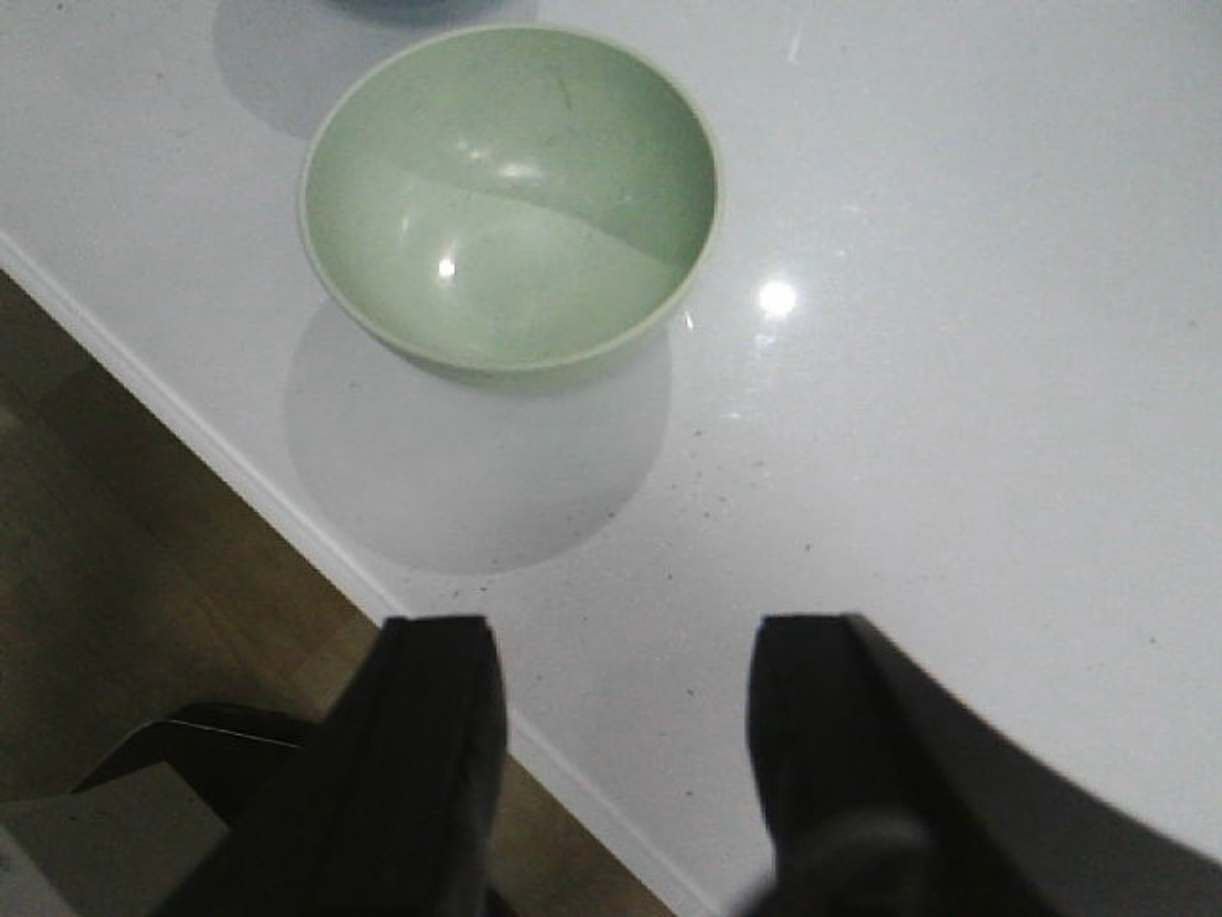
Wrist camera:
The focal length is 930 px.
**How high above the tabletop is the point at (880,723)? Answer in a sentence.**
Its height is 7.8 inches.

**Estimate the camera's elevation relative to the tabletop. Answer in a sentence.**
It's 11.6 inches up.

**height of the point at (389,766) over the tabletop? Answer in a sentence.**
It's 8.1 inches up.

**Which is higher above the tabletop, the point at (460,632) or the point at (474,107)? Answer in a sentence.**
It's the point at (460,632).

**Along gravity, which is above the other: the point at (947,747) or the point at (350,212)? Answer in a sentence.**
It's the point at (947,747).

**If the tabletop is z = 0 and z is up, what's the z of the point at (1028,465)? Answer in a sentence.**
Its height is 0.0 inches.

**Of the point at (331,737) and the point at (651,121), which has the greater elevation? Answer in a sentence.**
It's the point at (331,737).

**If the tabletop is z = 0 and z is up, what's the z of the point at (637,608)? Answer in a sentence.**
It's 0.0 inches up.

